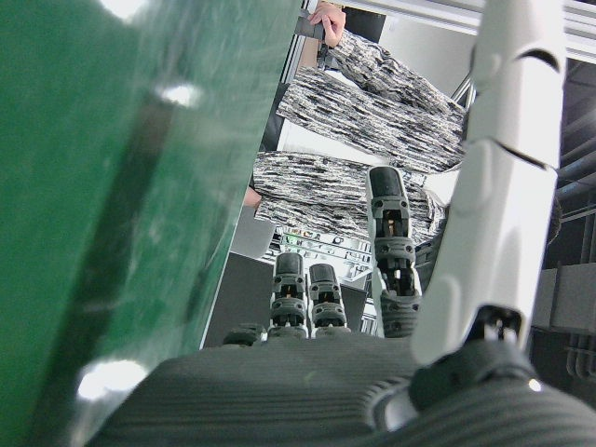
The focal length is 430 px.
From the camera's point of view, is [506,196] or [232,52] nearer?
[506,196]

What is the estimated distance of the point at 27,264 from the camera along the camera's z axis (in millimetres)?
76

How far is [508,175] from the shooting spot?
3.09 inches

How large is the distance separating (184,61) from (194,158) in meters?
0.037

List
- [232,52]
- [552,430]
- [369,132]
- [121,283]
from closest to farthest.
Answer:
[552,430], [121,283], [232,52], [369,132]

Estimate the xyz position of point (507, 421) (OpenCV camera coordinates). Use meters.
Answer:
(0.032, 0.030, 0.065)

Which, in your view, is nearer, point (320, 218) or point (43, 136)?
point (43, 136)

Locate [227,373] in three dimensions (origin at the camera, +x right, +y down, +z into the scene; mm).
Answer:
(-15, 31, 92)

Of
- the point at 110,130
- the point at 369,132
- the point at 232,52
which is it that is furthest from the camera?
the point at 369,132

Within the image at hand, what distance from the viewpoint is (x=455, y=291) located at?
78 millimetres

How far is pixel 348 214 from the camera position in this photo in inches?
50.79

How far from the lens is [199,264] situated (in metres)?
0.206

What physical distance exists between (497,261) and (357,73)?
4.250ft

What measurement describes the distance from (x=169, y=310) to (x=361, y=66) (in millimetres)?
1244

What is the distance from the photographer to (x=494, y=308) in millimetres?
76

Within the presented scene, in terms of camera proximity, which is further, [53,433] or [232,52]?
[232,52]

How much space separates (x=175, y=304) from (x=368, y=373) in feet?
0.351

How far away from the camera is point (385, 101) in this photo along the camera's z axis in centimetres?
125.4

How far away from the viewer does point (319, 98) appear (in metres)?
1.269

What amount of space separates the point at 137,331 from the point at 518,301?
11.2 cm

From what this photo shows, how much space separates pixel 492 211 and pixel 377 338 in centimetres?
4.7

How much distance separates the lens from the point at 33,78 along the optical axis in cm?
6.5

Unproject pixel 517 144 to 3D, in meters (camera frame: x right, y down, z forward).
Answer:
(0.040, -0.015, 0.078)
